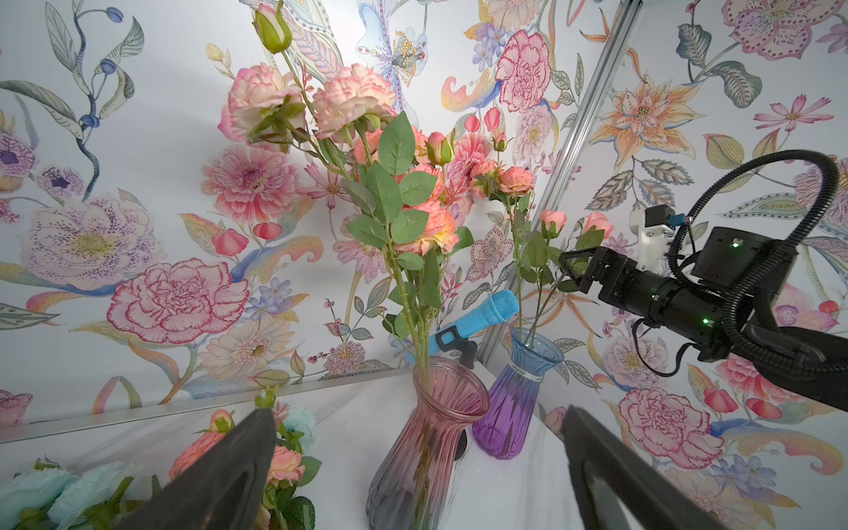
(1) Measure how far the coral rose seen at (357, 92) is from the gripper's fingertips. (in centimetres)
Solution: 22.7 cm
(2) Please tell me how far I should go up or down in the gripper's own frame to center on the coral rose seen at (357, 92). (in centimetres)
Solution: up 9.1 cm
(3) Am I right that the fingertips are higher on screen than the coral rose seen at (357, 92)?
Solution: no
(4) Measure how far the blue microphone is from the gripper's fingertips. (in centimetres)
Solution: 41.2 cm
